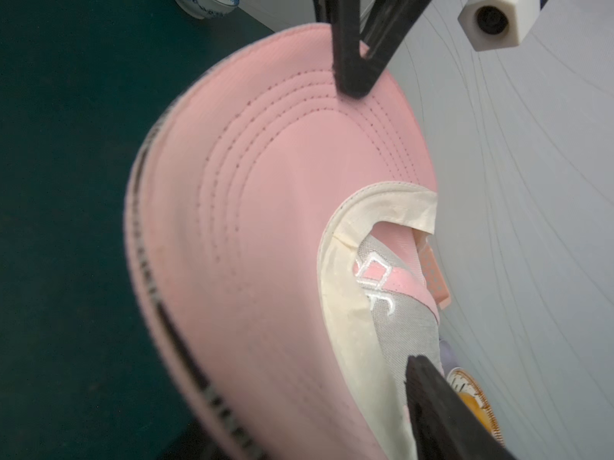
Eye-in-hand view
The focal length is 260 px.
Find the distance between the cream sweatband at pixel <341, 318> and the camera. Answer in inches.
I'd say 4.6 in.
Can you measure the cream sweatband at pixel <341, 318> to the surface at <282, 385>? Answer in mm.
Roughly 39 mm.
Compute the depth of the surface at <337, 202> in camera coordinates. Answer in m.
The depth is 0.128 m.
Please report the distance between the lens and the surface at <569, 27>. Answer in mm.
Its depth is about 431 mm.
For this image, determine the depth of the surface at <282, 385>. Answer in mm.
89 mm.
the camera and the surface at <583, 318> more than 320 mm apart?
Yes
